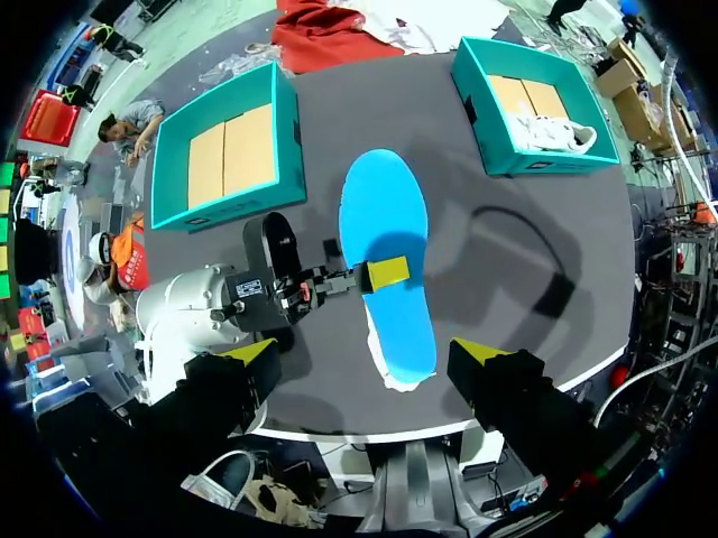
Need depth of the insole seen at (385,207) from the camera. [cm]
22.7 cm
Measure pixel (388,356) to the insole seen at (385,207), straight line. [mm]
154 mm
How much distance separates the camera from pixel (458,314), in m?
0.474 m
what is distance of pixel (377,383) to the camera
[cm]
50.2 cm
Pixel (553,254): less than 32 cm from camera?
nope
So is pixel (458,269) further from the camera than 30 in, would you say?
nope
